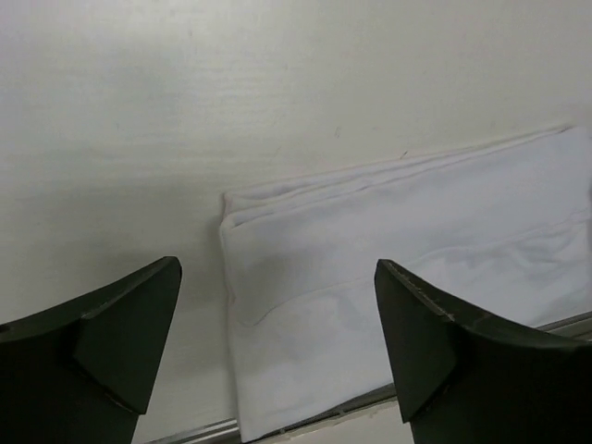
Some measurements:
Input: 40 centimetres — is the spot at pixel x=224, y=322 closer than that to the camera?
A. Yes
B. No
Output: A
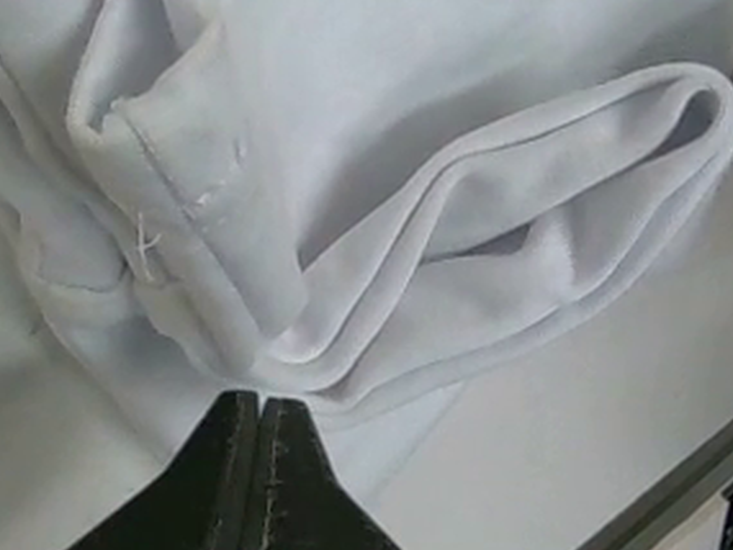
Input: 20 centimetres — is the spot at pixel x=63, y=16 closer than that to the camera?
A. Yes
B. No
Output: A
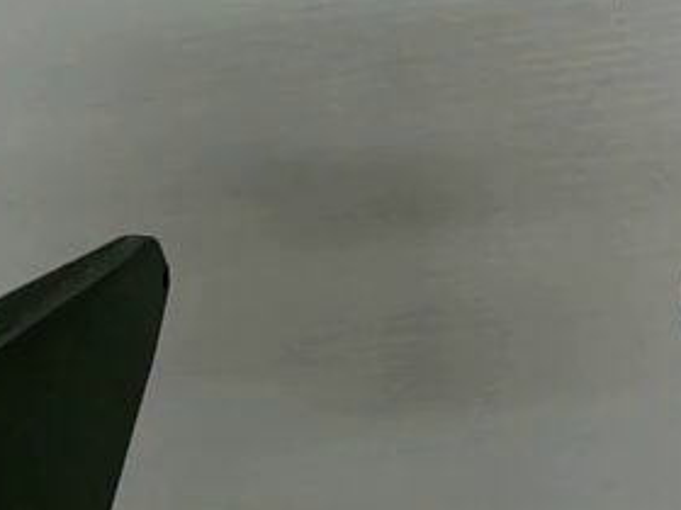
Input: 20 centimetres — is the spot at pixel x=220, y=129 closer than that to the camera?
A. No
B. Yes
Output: A
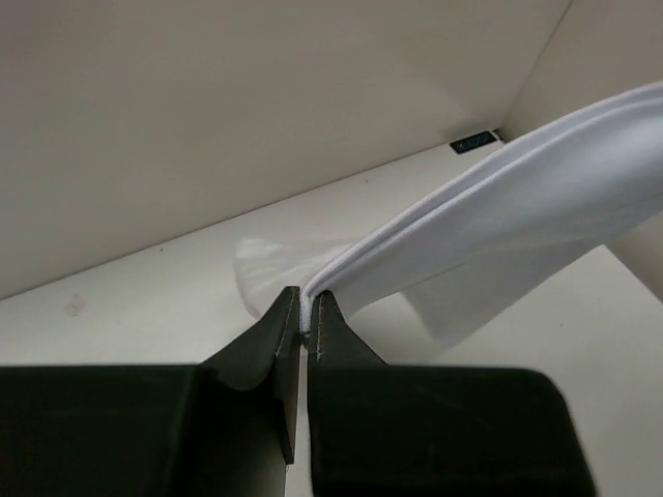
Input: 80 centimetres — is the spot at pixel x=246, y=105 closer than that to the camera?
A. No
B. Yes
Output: B
